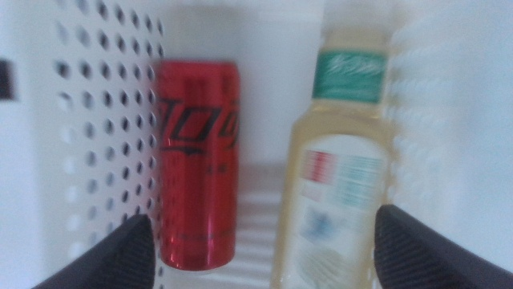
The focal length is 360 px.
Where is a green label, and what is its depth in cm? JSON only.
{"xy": [349, 76], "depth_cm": 20.1}
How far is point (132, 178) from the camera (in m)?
0.234
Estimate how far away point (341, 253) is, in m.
0.190
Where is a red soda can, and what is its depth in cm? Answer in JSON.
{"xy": [196, 164], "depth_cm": 22.8}
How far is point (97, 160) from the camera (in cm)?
20.0
